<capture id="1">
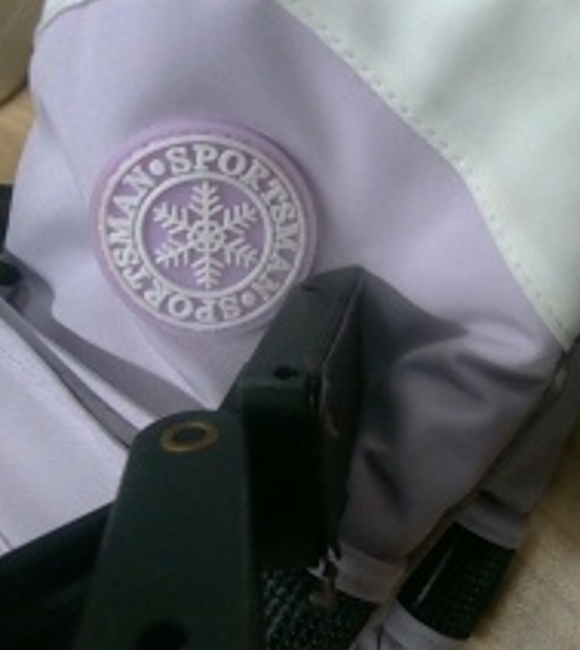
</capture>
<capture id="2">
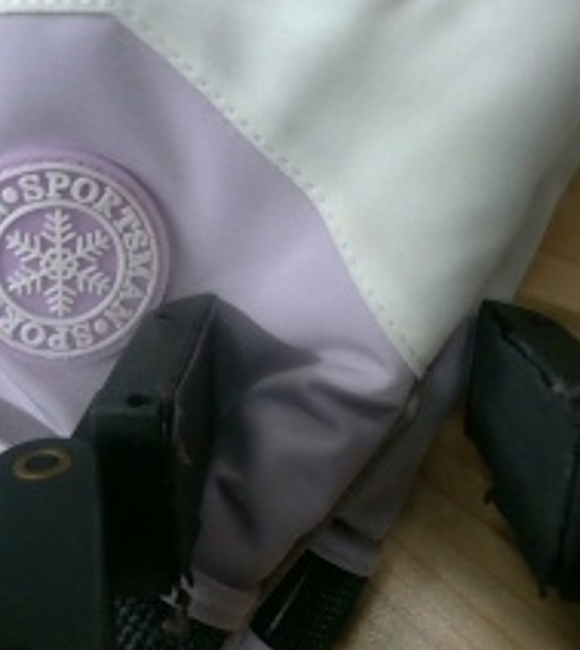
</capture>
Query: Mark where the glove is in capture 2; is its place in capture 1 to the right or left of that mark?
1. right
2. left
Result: 1
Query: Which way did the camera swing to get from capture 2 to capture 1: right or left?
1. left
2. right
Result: 1
